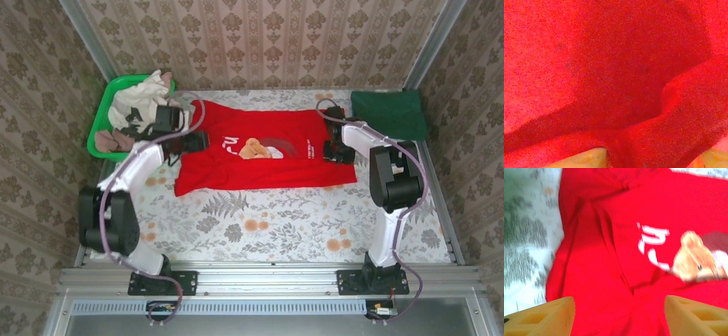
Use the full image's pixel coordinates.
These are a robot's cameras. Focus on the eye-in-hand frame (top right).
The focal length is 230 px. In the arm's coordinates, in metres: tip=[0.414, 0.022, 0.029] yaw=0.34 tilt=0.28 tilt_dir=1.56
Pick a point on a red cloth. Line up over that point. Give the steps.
Red cloth: at (706, 106)
Where the gripper would land: (652, 157)
Error right in the image ≈ 0.022 m
Error up in the image ≈ 0.021 m
Image right, in the arm's axes = (cos(yaw), sin(yaw)) = (cos(0.34), sin(0.34)) = (0.943, 0.333)
Image up, in the arm's axes = (-sin(yaw), cos(yaw)) = (-0.333, 0.943)
Move = error right × image right + error up × image up = 0.022 × (0.943, 0.333) + 0.021 × (-0.333, 0.943) = (0.014, 0.027) m
Goal = tip + move = (0.414, 0.022) + (0.014, 0.027) = (0.428, 0.049) m
Distance to move = √(0.014² + 0.027²) = 0.030 m
Already lined up (within 0.02 m)? 0.030 ≥ 0.02, so no
